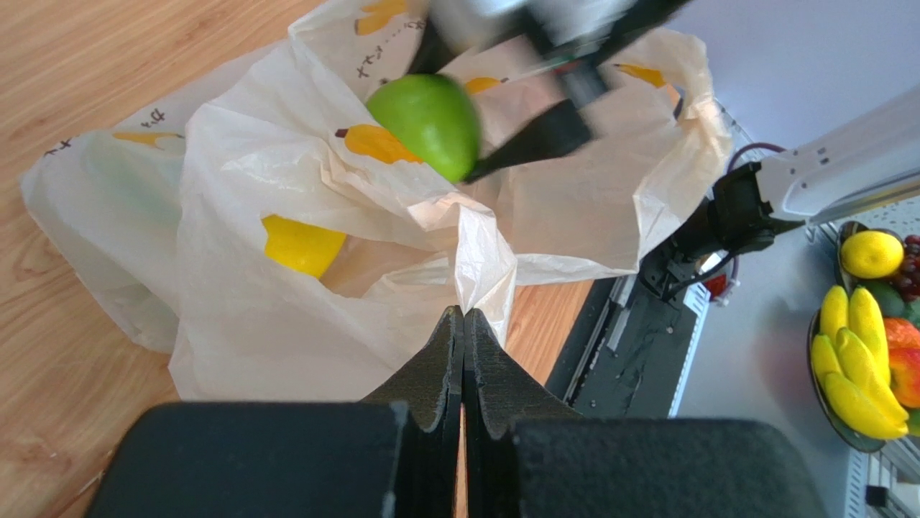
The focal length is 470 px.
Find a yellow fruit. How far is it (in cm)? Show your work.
Location: (870, 250)
Endpoints: (872, 231), (872, 278)
Span in the image = 278 - 231 = 47 px
Actual span ≈ 7.6 cm
Depth = focal length * actual span / span in the image = 470 * 7.6 / 47 = 76.0 cm
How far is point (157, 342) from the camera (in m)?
0.307
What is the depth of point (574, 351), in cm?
49.0
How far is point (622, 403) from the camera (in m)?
0.495
